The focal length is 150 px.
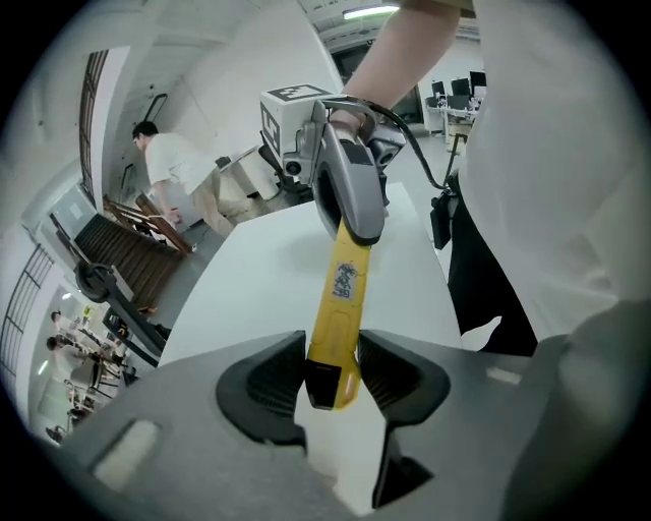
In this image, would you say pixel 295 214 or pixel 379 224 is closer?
pixel 379 224

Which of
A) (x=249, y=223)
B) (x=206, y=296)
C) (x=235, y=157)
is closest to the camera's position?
(x=206, y=296)

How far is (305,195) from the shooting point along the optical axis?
198.8 cm

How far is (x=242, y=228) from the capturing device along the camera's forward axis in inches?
20.40

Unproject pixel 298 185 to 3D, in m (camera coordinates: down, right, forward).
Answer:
(-0.833, -0.357, 1.725)

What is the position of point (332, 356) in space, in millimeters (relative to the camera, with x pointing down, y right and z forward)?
(57, 2, 76)

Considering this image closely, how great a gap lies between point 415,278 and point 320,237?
0.20 meters

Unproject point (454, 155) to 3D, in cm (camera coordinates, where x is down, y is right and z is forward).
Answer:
(-99.0, 124.3, 109.6)

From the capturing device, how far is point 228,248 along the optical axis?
0.45 m

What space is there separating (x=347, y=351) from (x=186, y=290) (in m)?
2.26

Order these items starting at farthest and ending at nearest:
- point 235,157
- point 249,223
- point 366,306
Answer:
point 235,157 > point 249,223 > point 366,306

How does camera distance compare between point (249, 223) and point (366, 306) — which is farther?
point (249, 223)

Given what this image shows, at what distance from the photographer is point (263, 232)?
43.4 centimetres

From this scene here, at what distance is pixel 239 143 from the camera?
6.341 feet

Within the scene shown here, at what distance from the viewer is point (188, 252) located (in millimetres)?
2162

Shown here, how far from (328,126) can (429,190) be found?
205.5cm

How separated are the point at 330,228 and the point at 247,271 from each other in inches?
10.57

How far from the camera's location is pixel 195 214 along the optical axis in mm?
3209

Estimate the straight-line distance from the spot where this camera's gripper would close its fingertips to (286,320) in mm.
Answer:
137

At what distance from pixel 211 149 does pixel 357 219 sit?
10.947 feet

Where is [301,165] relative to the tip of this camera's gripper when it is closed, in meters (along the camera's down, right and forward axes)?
(-0.145, -0.035, 0.032)

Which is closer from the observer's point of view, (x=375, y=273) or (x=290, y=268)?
(x=375, y=273)

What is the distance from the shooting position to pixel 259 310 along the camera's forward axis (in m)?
0.25

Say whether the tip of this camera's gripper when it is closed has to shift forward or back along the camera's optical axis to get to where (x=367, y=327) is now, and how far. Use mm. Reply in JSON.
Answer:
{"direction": "forward", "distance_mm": 63}

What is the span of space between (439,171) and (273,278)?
2.61 meters

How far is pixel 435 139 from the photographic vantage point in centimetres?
262.8

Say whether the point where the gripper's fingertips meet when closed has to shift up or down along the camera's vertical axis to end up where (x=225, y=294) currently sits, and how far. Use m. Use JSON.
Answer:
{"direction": "down", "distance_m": 0.038}
